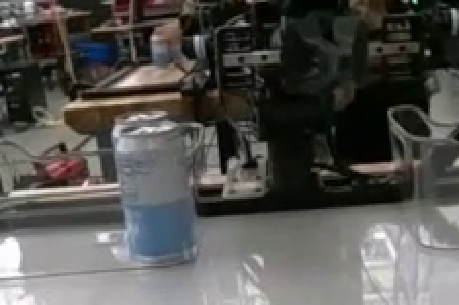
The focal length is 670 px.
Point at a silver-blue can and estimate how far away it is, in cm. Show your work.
Location: (154, 144)
Edges: (153, 124), (156, 263)
Size in pixels = sqrt((156 - 153)^2 + (263 - 124)^2) = 139 px
True size ≈ 13.3 cm
Depth = focal length * true size / size in pixels = 670 * 13.3 / 139 = 64.1 cm
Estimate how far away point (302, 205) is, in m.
0.769
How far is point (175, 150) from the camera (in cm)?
61.8
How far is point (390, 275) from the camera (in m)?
0.575
